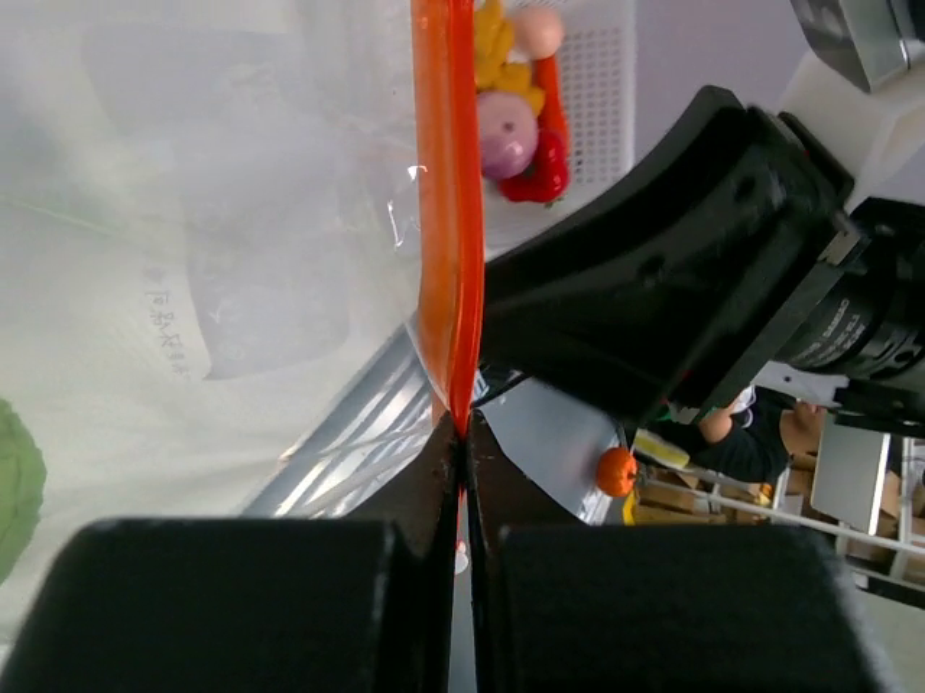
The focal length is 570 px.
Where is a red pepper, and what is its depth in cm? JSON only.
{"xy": [541, 184], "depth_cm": 55.3}
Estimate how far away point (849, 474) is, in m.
0.950
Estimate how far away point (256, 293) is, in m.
0.386
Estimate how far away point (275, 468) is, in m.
0.416
